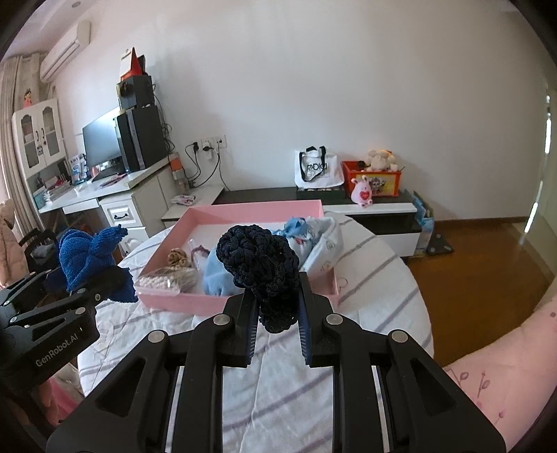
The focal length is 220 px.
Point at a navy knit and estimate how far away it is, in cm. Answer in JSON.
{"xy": [261, 265], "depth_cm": 9.5}
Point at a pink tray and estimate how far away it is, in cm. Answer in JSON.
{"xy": [244, 211], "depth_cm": 46.6}
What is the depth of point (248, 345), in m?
0.070
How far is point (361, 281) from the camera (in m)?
0.306
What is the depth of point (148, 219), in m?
1.120
